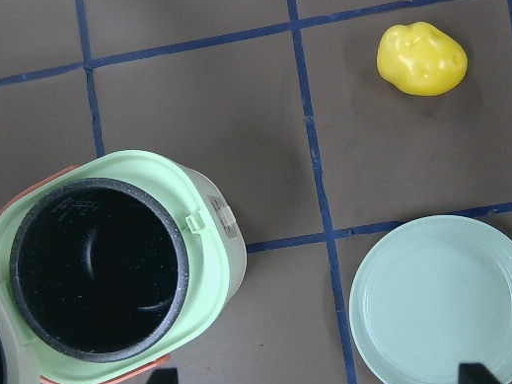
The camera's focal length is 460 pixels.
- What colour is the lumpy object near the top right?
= Bright yellow
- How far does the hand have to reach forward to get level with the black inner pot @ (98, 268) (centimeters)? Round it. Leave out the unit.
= 30
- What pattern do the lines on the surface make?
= The lines cross to form a grid of large rectangles, like tiles.
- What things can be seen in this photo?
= There is an open cooker with a pot inside, a round plate, and a lumpy object that looks like a toy vegetable or fruit.
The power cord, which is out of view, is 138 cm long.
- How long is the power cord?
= 138 cm
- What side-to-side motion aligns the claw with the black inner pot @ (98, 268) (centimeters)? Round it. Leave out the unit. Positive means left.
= +20
